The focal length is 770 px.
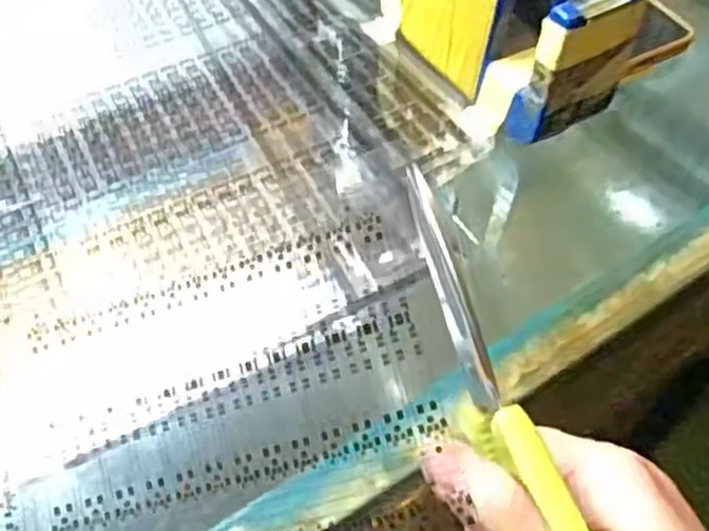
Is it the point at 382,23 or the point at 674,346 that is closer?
the point at 382,23

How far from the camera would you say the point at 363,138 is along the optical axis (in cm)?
38.4

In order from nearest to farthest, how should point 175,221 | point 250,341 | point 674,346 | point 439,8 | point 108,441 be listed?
point 108,441 < point 250,341 < point 175,221 < point 439,8 < point 674,346

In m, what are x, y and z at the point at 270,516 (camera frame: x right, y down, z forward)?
(-0.031, 0.090, 0.285)

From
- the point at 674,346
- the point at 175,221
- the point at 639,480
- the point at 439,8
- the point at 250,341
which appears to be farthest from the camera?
the point at 674,346

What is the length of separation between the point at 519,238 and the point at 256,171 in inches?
18.28

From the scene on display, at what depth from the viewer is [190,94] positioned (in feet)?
1.306

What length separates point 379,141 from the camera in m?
0.383

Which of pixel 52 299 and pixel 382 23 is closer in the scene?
pixel 52 299

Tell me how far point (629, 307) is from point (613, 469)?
0.106m

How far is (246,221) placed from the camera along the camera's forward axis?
35.0cm

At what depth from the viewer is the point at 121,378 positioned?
29.3 cm

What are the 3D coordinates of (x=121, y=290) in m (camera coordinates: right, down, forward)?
(-0.099, 0.011, 0.323)

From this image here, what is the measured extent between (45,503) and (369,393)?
12.5cm

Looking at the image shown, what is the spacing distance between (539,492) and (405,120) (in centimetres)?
20.8

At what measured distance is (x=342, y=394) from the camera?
1.019 ft

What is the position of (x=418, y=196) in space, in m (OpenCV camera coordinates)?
(0.029, -0.032, 0.361)

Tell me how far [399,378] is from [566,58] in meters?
0.153

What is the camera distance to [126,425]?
0.931 feet

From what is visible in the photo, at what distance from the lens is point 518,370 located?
324 millimetres

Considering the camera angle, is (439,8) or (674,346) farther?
(674,346)

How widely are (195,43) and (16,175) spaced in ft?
0.422

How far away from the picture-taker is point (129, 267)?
1.088 ft
